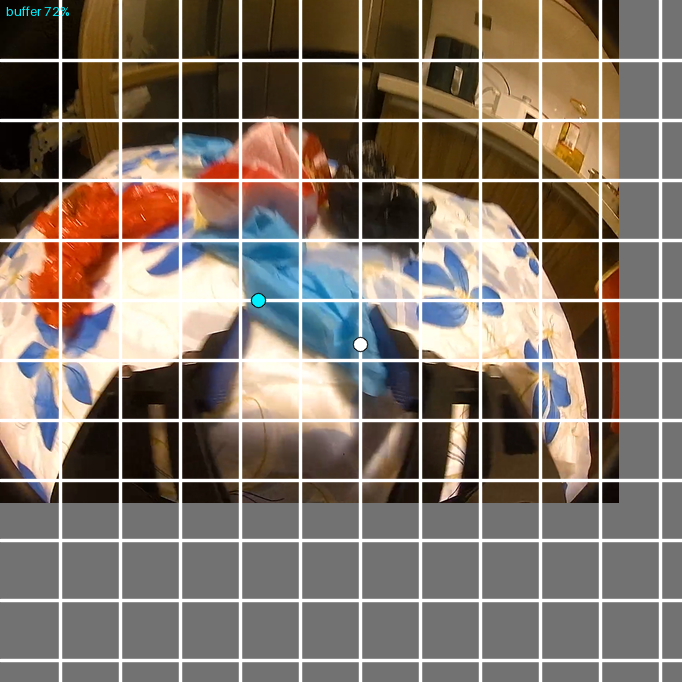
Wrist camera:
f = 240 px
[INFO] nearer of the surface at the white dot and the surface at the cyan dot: surface at the white dot
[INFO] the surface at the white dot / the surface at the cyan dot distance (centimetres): 5.7
